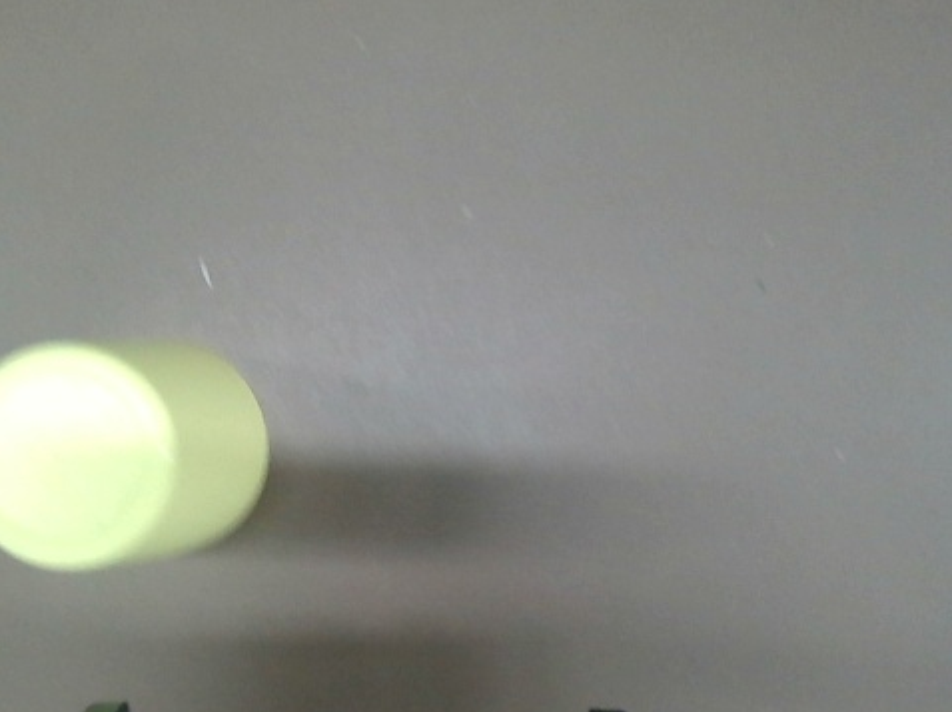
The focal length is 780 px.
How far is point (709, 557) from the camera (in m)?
0.28
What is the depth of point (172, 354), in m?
0.24
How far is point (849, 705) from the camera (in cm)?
28.2
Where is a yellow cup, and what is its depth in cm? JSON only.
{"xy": [100, 453], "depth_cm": 18.8}
